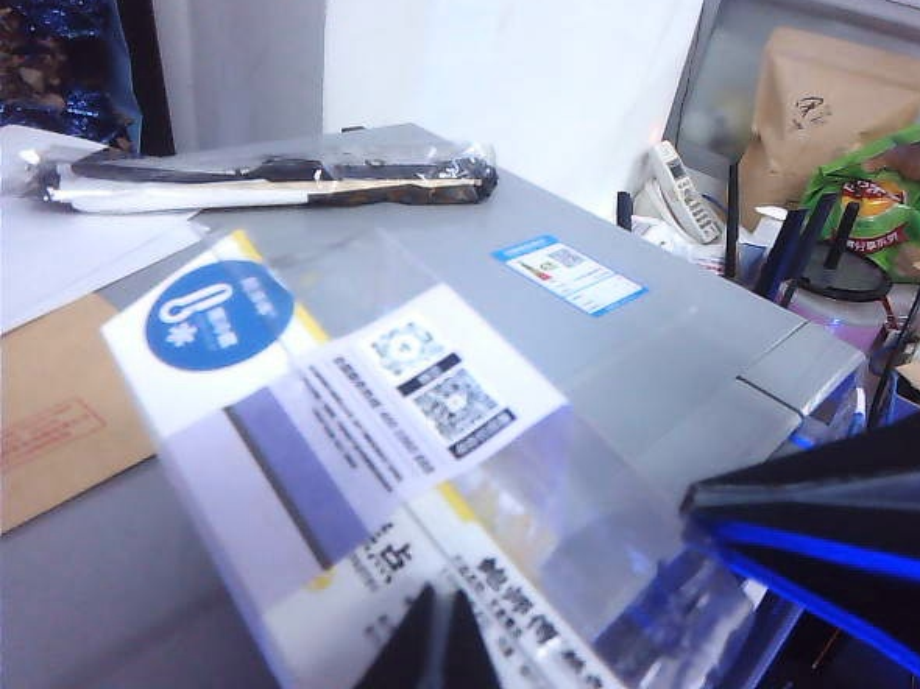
Query: Suppose you stand behind the camera facing the same way. Which shoulder, right or left, is the bagged black utensil near (267,178) farther from?
Result: right
Query: If a divider is placed between the brown envelope near (63,410) and the bagged black utensil near (267,178), on which side of it in the image does the brown envelope near (63,410) end up, left or right?
Result: left
